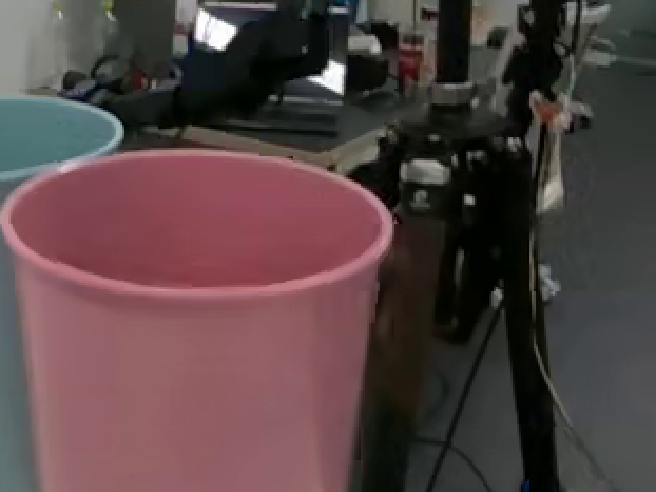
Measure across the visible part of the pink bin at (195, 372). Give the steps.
Physical span ≈ 13.8 cm
Edge pixels: (37, 446), (357, 402)
Span in pixels = √((357 - 37)² + (446 - 402)²) = 323 px
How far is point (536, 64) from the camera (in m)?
0.837
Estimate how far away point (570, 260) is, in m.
3.048
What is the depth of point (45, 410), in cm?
34.1
